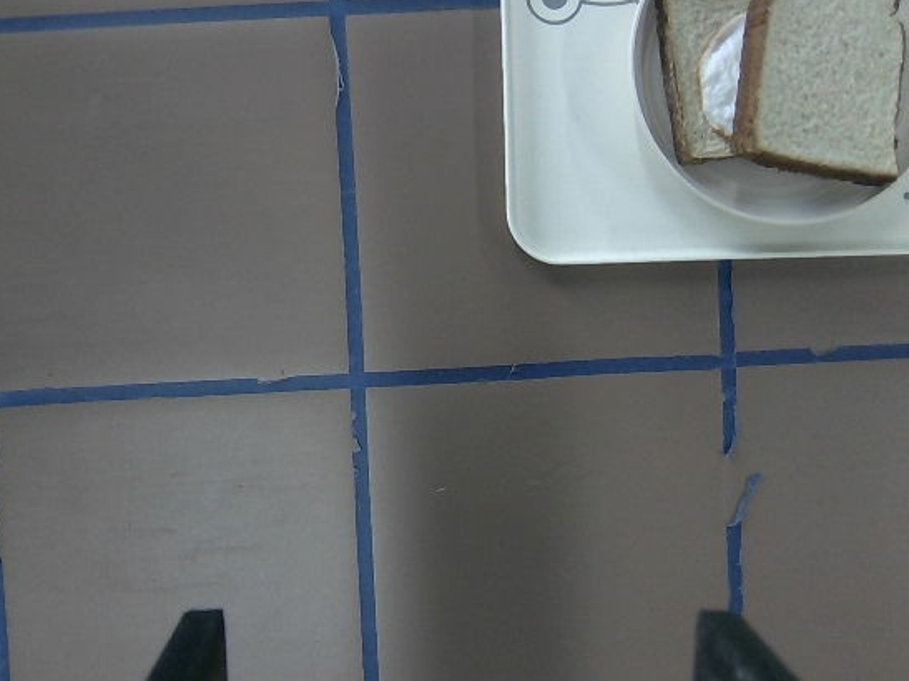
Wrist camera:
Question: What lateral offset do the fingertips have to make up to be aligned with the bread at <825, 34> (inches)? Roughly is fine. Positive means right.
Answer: 9

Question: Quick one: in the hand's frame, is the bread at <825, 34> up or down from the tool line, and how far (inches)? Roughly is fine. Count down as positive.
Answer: -8

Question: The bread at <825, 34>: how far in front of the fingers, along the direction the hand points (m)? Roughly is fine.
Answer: 0.31

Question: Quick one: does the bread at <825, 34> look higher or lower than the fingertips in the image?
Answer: higher

